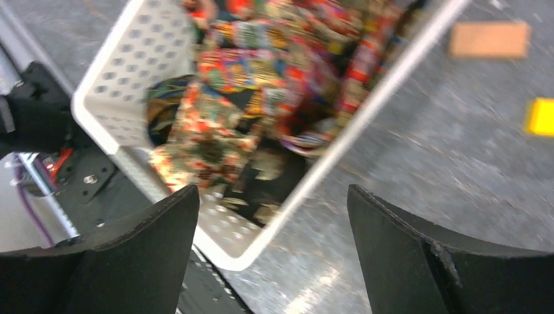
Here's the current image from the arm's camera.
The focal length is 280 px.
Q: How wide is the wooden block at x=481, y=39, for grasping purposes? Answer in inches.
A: 1.1 in wide.
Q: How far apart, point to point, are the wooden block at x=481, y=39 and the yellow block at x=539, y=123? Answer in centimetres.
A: About 7.7 cm, straight-line.
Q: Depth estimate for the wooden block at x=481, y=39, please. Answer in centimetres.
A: Around 22.0 cm.
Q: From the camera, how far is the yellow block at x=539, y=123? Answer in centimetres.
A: Close to 21.0 cm.
